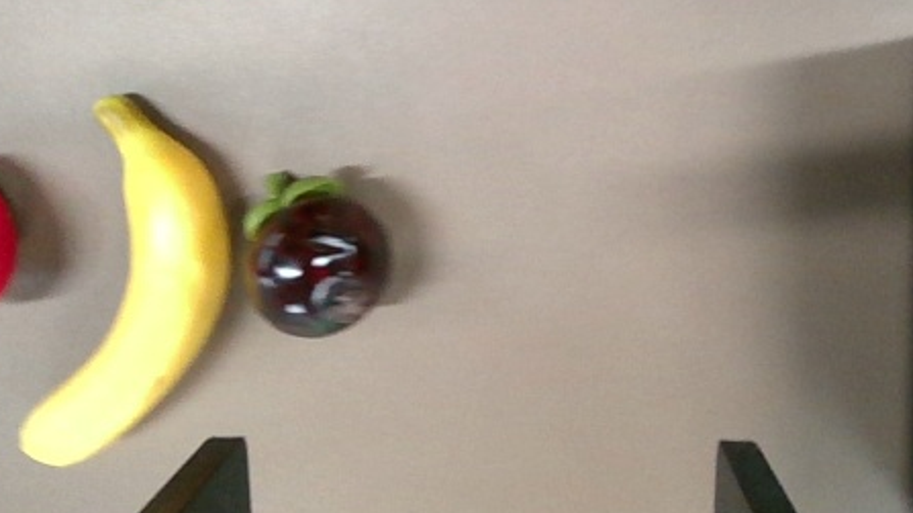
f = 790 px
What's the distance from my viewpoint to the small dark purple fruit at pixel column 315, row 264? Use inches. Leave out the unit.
12.4
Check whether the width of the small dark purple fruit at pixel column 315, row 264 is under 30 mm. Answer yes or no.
No.
